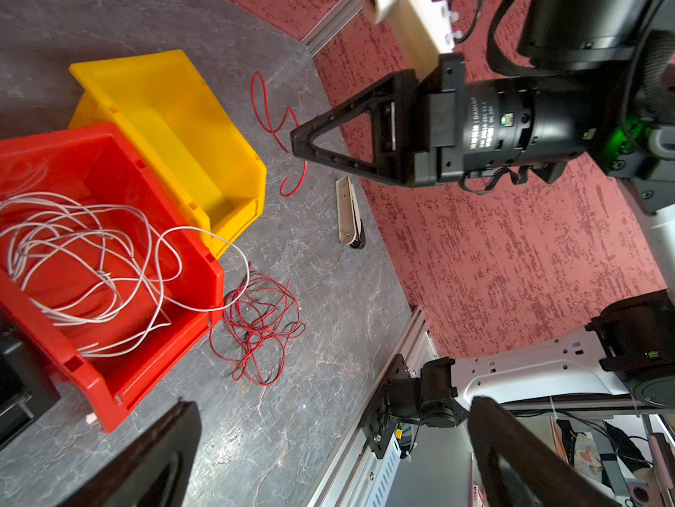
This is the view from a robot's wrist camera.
Which has the larger distance to the camera, pixel (207, 394) or pixel (168, 246)?
A: pixel (168, 246)
B: pixel (207, 394)
B

What's the depth to pixel (267, 289)?
A: 28.8 in
B: 15.6 in
B

distance from camera to pixel (279, 189)?
A: 18.9 in
B: 30.4 in
C: 49.1 in
D: 79.1 in
A

What's the z-distance of pixel (252, 268) from the camera?
A: 15.2 in
B: 31.9 in
A

Does the gap between the lens and pixel (129, 278) exceed 8 in?
A: No
B: Yes
B

Judging from the image, how far is pixel (538, 443) from pixel (267, 289)?
A: 9.6 in
B: 6.5 in
C: 4.4 in
D: 14.0 in
D

How far is pixel (538, 443) from where the picture was taken?
A: 2.8 in
B: 6.0 in
A

What distance is there between pixel (129, 278) and pixel (252, 268)?
A: 1.7 in
B: 3.1 in
C: 5.7 in
D: 0.9 in
C

